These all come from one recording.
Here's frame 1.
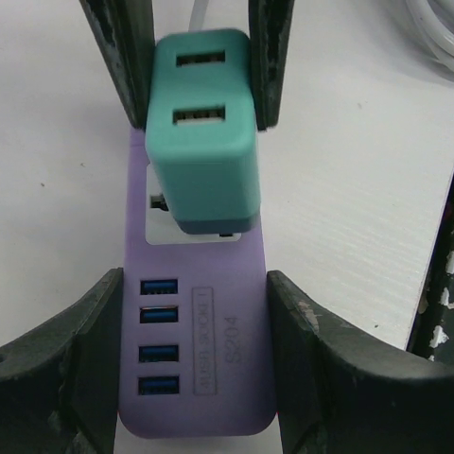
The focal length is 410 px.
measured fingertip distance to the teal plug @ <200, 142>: 70 mm
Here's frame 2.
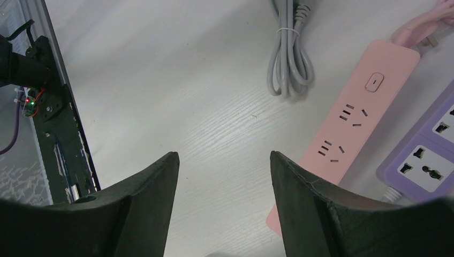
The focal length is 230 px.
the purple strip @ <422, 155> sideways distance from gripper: Right: 192 mm
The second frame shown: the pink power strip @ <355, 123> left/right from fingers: Right: 130 mm
